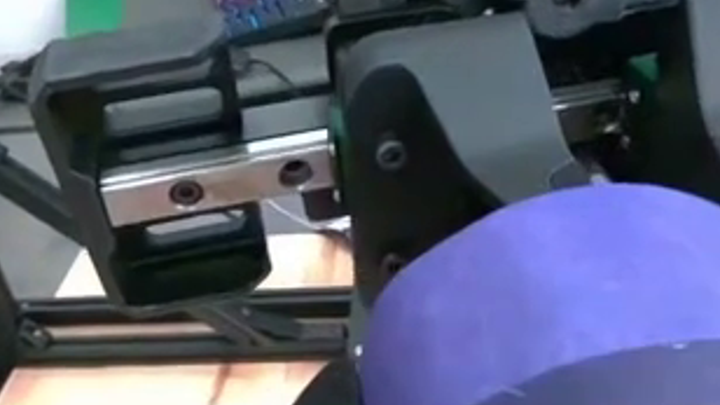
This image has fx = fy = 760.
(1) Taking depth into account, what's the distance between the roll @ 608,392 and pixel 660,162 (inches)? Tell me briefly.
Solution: Going straight from the roll @ 608,392 to pixel 660,162 covers 2.6 inches.
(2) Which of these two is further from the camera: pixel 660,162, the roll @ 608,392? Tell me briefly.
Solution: Measured from the camera, the farther of pixel 660,162 and the roll @ 608,392 is pixel 660,162.
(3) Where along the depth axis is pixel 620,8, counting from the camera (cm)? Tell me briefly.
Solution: Measured from the camera, pixel 620,8 is 14.2 centimeters away.
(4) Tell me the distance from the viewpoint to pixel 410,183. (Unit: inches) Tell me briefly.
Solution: Relative to the camera, pixel 410,183 sits at a depth of 4.9 inches.
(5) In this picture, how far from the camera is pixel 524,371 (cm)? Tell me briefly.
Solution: Pixel 524,371 is at a depth of 7.1 centimeters.
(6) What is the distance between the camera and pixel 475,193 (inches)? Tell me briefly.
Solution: In this image, the depth of pixel 475,193 is roughly 4.5 inches.
